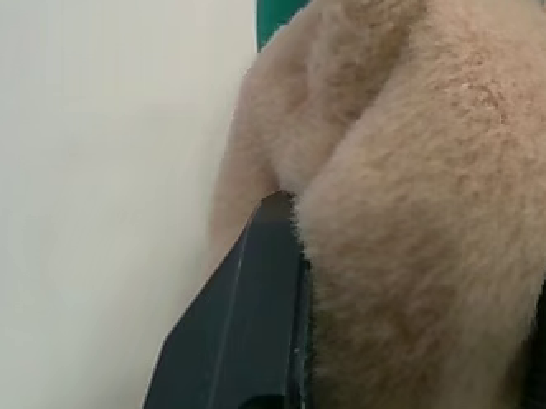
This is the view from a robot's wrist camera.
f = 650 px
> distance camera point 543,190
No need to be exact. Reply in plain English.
Point 543,190 lies at roughly 6 cm from the camera.
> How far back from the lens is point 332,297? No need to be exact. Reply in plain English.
The camera sees point 332,297 at a depth of 7 cm.
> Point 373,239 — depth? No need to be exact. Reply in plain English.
Along the camera's viewing axis, point 373,239 is 7 cm out.
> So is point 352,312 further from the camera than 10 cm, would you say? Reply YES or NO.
NO
